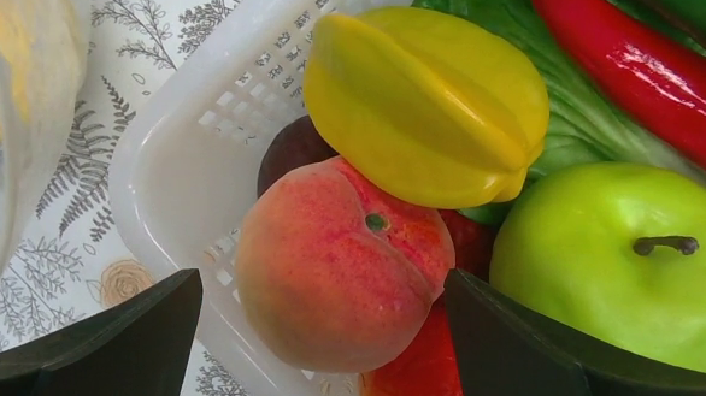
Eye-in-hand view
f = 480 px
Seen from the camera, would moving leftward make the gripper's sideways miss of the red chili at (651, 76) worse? Yes.
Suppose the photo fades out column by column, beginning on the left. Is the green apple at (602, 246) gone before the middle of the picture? No.
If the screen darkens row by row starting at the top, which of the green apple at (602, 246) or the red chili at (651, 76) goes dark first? The red chili.
